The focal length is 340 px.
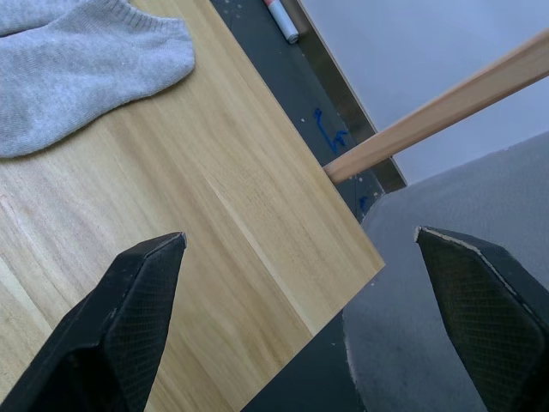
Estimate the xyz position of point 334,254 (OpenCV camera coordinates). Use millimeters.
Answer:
(53, 45, 300)

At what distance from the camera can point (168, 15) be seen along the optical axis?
29.5 centimetres

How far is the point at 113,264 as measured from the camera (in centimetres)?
7.4

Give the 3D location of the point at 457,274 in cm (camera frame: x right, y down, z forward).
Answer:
(4.6, 1.7, 8.3)

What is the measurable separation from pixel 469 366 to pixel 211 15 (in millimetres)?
341

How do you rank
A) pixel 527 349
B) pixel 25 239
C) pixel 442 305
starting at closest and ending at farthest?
1. pixel 527 349
2. pixel 442 305
3. pixel 25 239

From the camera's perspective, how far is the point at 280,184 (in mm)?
298

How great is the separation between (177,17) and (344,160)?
0.199m

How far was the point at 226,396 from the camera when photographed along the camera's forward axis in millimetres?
223

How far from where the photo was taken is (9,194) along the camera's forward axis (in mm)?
201

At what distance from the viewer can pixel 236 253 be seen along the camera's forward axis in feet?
0.857

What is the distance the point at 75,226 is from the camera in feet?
0.703

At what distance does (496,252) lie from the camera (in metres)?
0.076

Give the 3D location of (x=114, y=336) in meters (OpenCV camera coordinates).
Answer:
(-0.029, 0.024, 0.060)

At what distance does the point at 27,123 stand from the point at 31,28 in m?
0.075

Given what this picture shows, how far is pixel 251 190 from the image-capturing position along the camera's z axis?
28.5 centimetres

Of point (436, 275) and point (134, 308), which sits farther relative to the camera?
point (436, 275)

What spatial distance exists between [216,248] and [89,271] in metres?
0.087

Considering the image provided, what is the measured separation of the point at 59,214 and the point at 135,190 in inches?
1.96

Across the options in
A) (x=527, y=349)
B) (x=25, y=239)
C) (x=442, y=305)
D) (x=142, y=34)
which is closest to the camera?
(x=527, y=349)

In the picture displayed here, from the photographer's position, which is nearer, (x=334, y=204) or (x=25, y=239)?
(x=25, y=239)

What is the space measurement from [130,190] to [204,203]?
0.055 meters
